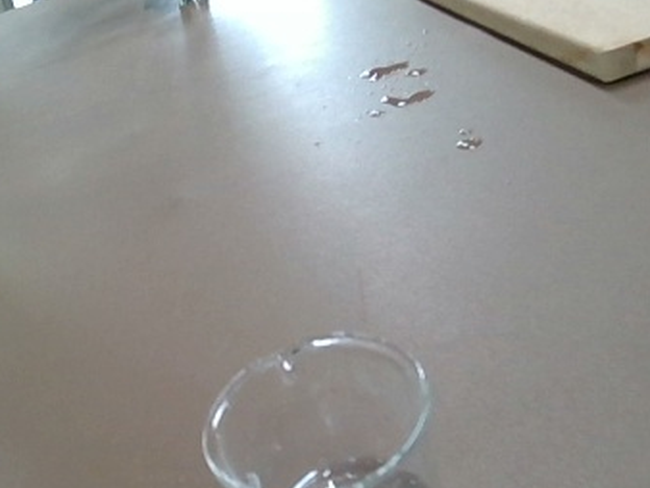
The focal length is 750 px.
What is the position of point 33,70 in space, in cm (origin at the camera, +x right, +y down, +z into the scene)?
(-36.3, -21.5, 92.1)

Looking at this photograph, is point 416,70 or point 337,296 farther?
point 416,70

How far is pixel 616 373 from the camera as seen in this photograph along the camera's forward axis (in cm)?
22.2

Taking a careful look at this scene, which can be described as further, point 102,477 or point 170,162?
point 170,162

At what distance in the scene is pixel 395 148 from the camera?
0.405 m

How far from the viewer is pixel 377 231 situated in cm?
33.4

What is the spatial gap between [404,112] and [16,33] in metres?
1.013

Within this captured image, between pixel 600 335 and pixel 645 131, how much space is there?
5.63 inches

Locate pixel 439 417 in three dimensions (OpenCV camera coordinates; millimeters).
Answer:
(34, 53, 225)

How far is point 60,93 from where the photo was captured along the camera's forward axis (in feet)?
2.484

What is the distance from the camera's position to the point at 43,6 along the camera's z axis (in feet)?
4.810

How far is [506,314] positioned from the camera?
260 millimetres

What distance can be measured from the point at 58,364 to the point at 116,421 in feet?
0.201

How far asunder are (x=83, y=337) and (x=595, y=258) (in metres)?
0.213

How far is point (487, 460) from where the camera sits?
8.07 inches

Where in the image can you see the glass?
[331, 483]

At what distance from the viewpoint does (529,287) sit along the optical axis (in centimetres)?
27.0

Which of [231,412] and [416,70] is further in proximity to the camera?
[416,70]
